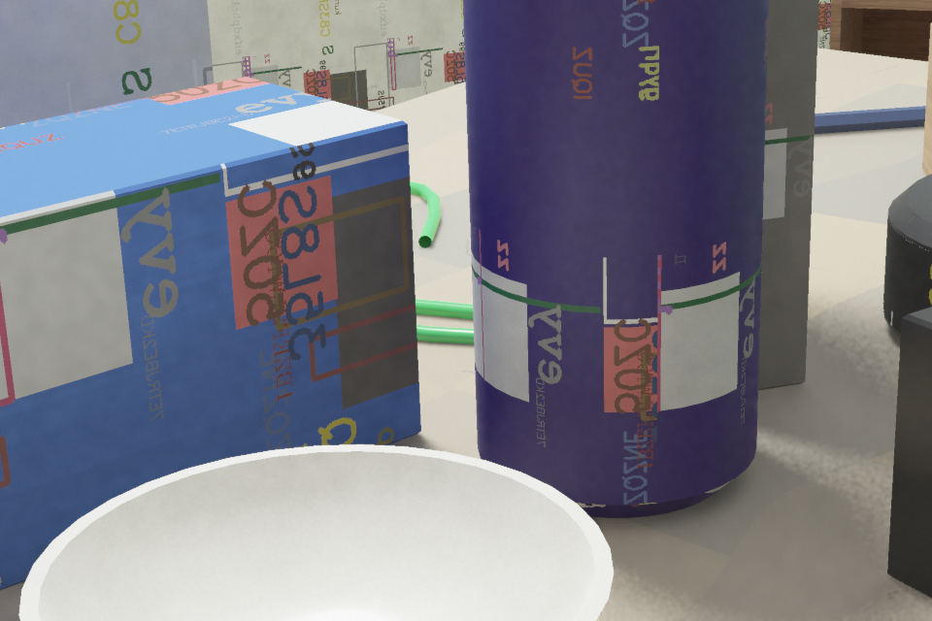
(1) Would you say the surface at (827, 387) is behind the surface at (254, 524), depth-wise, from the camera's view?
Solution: yes
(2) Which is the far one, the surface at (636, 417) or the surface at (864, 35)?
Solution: the surface at (864, 35)
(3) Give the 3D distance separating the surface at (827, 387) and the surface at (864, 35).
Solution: 1739 mm
